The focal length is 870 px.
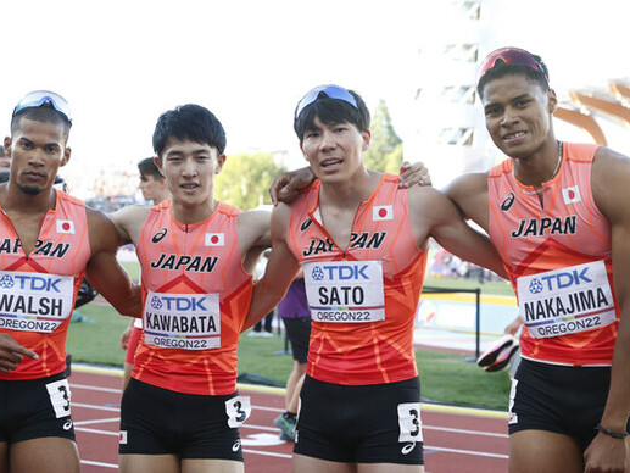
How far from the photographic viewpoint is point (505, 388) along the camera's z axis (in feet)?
36.7

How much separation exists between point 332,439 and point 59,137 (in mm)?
1738

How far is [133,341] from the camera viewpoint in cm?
628

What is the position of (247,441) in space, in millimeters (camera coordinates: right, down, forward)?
(-619, 1895, 8067)

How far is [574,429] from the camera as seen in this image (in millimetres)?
3222

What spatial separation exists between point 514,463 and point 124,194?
66.8 meters

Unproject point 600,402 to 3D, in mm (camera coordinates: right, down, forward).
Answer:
(1035, 604, 3179)

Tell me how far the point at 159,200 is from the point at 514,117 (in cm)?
401

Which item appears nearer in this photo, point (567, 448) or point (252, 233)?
point (567, 448)

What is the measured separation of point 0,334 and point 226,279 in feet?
3.13

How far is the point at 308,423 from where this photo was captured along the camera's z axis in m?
3.54

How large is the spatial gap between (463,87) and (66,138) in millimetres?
47580

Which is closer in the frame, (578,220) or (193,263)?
(578,220)

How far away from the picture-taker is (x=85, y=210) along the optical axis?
394 centimetres

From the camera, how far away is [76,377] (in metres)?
12.1

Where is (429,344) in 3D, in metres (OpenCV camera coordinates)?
(2.29, 2.16, 17.50)

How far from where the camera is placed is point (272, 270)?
392 centimetres

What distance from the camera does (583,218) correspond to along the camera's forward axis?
317 cm

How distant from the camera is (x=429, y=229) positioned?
362 centimetres

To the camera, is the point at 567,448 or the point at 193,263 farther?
the point at 193,263

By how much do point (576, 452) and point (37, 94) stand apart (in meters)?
2.69
